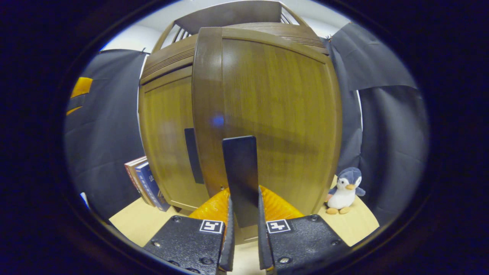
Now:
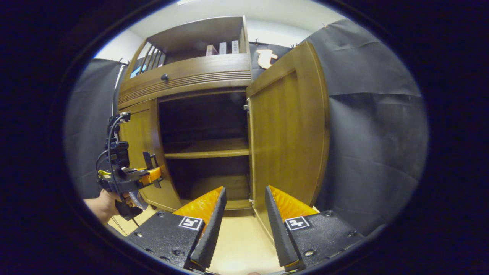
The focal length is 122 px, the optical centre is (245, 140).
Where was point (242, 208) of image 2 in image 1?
hidden
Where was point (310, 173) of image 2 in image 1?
moved
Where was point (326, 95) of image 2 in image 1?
moved
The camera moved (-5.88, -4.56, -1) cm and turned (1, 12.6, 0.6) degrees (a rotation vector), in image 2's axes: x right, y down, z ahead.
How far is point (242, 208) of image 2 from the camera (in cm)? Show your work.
In image 1: hidden, so can't triangulate
Depth: about 42.9 cm
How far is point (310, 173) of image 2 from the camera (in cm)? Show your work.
In image 1: it moved, so can't triangulate
Depth: about 11.8 cm
